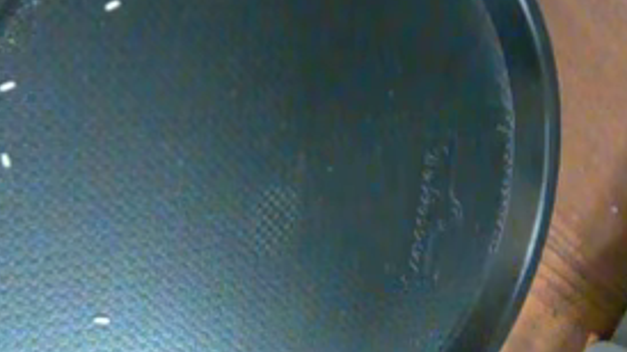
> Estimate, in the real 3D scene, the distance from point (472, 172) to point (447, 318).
91 millimeters
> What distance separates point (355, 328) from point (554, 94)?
173 millimeters
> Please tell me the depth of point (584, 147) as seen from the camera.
519 millimeters
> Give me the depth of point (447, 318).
477 millimeters
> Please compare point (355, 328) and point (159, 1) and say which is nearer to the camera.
point (159, 1)
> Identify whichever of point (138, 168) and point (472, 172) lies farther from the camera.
point (472, 172)
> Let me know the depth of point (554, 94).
456 millimeters
